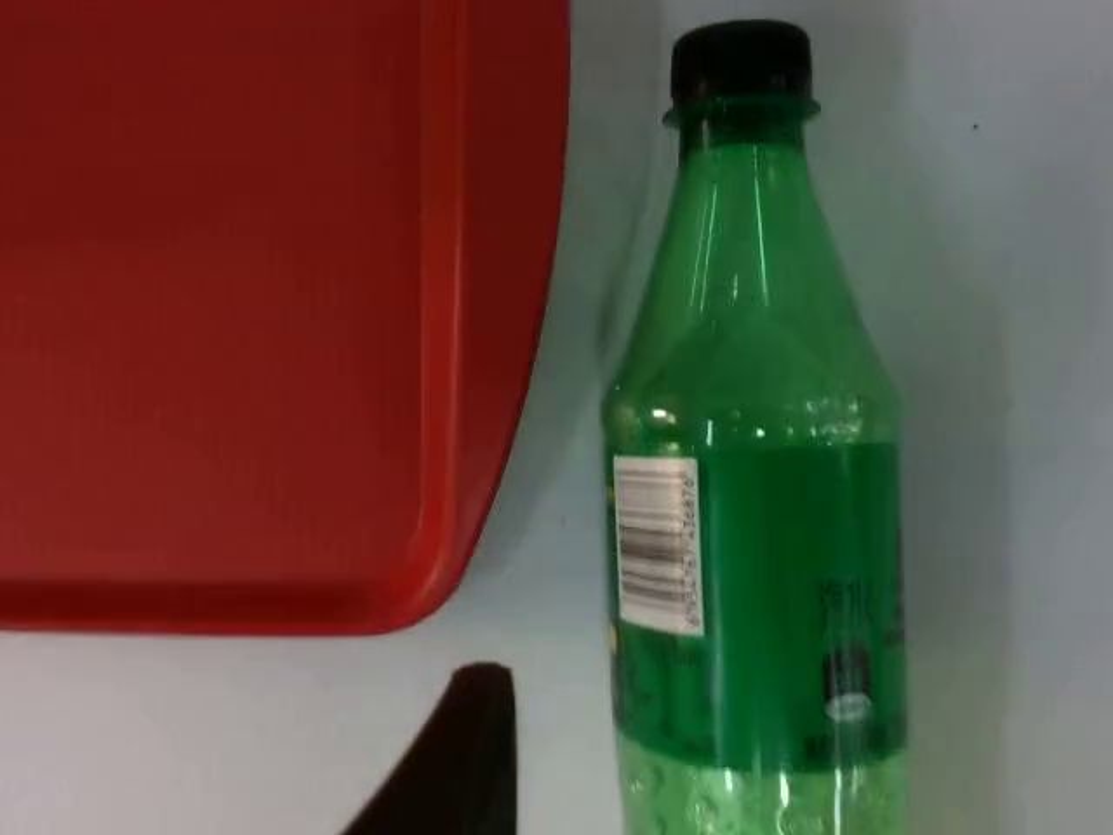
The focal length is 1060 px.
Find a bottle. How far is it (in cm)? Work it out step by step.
Position in the image: (752, 409)
Endpoints: (606, 433), (896, 425)
Span in pixels = sqrt((896 - 606)^2 + (433 - 425)^2) = 290 px
Real span: about 5.8 cm
Distance from the camera = focal length * real span / span in pixels = 1060 * 5.8 / 290 = 21.2 cm
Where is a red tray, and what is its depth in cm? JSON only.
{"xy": [280, 209], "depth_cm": 26.5}
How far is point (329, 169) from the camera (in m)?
0.263
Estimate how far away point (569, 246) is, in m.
0.262
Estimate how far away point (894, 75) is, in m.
0.255
